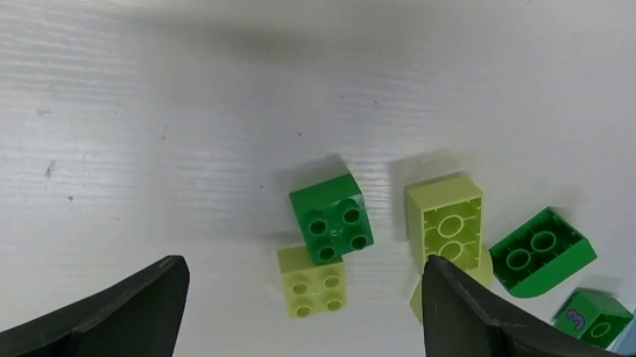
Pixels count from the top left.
Prompt: If a crop box centered on the green square brick seen at x=593, y=318 were slid until it was centered on the green lego seen at x=329, y=207, would it slide left or right?
Response: left

Prompt: Would pulling the green square brick seen at x=593, y=318 toward the green lego seen at x=329, y=207 mean dragging it to the left in the image?
Response: yes

